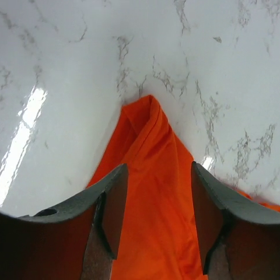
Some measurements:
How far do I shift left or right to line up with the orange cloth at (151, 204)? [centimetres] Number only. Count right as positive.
-0.9
